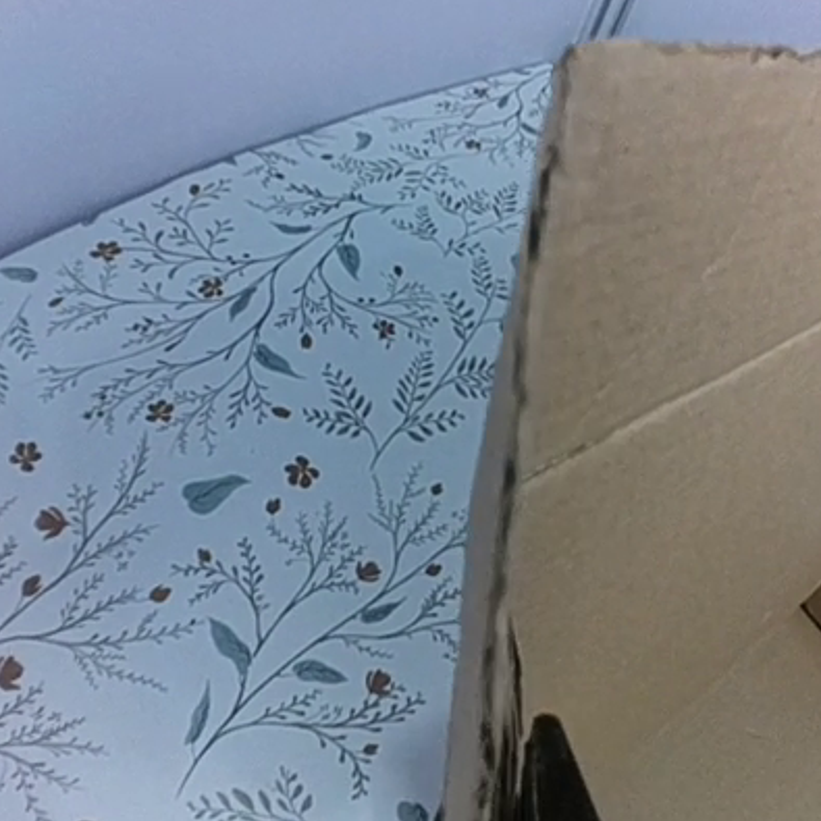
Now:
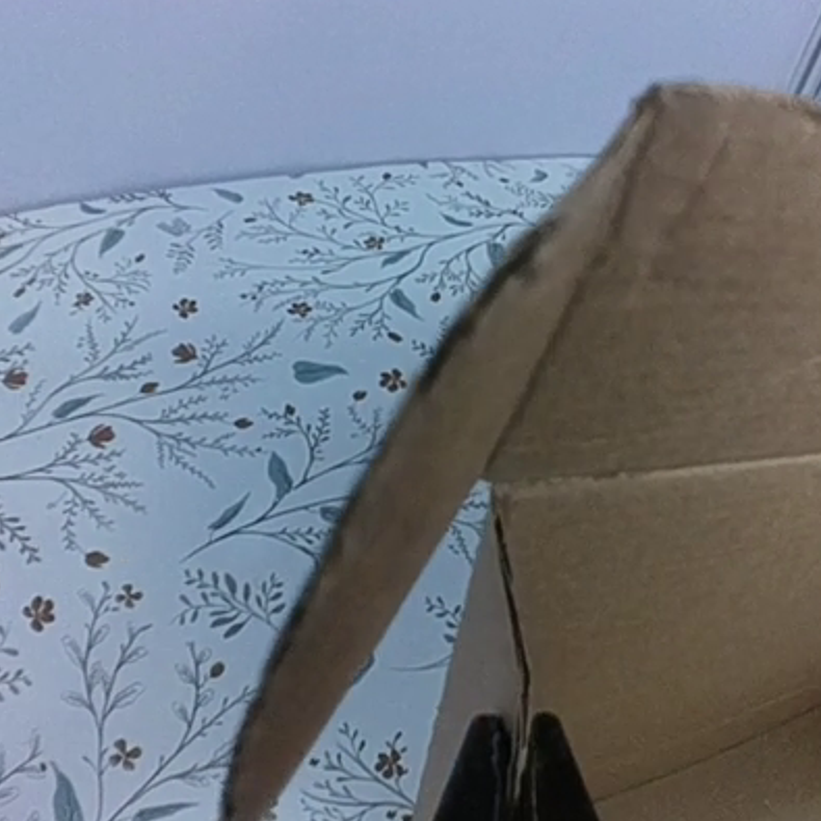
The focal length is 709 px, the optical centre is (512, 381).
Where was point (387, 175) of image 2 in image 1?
[195, 188]
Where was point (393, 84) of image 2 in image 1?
[181, 79]
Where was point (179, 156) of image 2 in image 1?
out of view
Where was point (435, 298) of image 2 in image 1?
[306, 343]
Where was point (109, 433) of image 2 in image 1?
[14, 666]
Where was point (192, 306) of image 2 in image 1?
[32, 451]
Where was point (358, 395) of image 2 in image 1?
[272, 507]
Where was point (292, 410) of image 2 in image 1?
[206, 555]
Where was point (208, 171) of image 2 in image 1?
out of view
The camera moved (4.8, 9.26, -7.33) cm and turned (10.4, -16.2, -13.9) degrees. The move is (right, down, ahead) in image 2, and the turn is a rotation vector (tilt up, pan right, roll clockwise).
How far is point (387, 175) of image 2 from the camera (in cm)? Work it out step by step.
In image 1: (195, 188)
Lens distortion: too large to triangulate
Estimated depth: about 56.6 cm
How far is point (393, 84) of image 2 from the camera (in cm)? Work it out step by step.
In image 1: (181, 79)
Lens distortion: too large to triangulate
Estimated depth: about 52.5 cm
